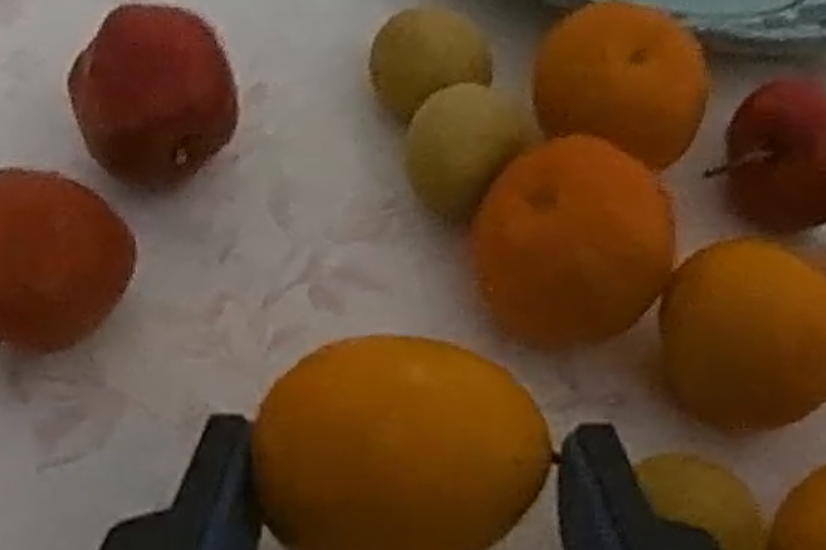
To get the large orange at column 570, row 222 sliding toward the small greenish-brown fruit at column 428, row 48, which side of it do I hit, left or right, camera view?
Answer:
right
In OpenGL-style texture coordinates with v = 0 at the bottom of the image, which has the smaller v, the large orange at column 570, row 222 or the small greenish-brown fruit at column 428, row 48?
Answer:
the large orange
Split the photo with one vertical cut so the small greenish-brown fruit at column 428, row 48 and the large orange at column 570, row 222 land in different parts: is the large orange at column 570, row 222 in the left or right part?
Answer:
right
